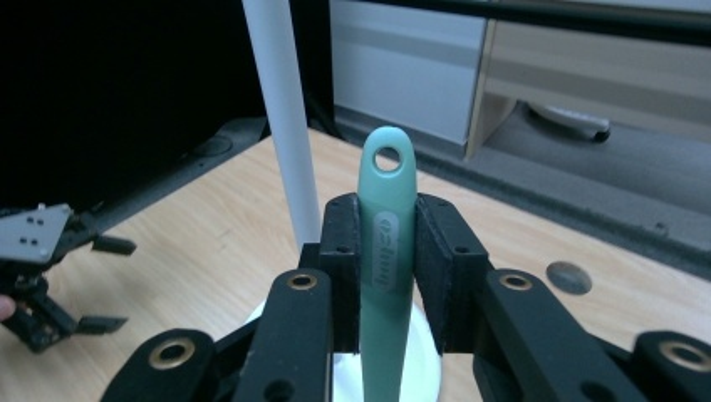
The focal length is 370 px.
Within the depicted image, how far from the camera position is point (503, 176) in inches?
60.59

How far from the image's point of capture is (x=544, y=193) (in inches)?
56.99

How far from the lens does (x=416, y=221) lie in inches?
4.21

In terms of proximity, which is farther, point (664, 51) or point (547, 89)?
point (547, 89)

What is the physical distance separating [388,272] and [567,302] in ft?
1.256

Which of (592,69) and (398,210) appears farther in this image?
(592,69)

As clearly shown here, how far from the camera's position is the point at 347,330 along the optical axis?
0.081 m

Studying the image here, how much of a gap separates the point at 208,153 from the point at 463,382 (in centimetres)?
172.9

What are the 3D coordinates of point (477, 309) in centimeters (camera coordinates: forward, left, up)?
(7.6, -2.6, -2.3)

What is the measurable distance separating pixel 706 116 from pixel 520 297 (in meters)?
1.453

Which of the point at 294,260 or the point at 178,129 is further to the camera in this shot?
the point at 178,129

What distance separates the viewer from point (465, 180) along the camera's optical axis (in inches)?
61.23

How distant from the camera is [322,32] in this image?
1631 millimetres

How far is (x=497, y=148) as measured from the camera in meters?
1.706

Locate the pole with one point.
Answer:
(282, 118)

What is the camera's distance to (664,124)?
1.148 m

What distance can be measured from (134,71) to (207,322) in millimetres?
1306

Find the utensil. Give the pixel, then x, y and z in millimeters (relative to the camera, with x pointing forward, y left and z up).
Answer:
[386,258], at (109, -9, -17)

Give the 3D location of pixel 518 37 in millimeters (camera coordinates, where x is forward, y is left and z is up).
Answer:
(1269, -575, 571)
